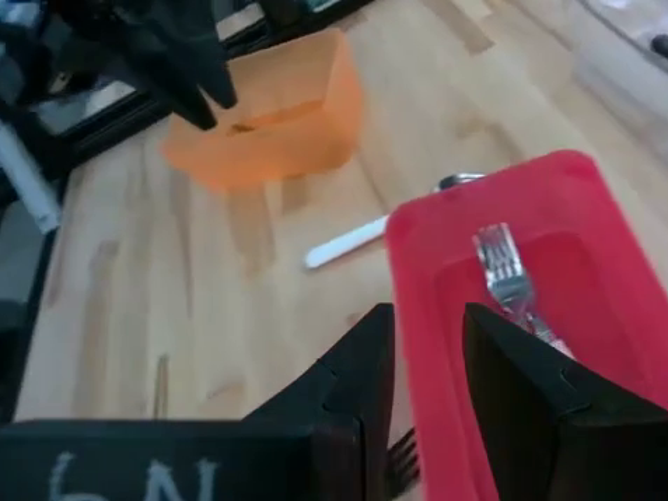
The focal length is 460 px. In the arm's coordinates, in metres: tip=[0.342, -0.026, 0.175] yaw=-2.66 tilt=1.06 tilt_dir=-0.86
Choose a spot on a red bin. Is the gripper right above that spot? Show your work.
Red bin: pixel (439, 302)
Where the gripper would land: (541, 472)
Offset right in the image ≈ -0.047 m
Offset up in the image ≈ 0.108 m
Image right, in the arm's axes = (cos(yaw), sin(yaw)) = (cos(-2.66), sin(-2.66)) = (-0.886, -0.463)
Image up, in the arm's axes = (-sin(yaw), cos(yaw)) = (0.463, -0.886)
Move = offset right · image right + offset up · image up = -0.047 · (-0.886, -0.463) + 0.108 · (0.463, -0.886) = (0.092, -0.074) m
New position = tip + move = (0.342, -0.026) + (0.092, -0.074) = (0.434, -0.100) m
Length of the move = √(0.092² + (-0.074)²) = 0.118 m
Lined up (within 0.02 m)? 0.118 ≥ 0.02, so no
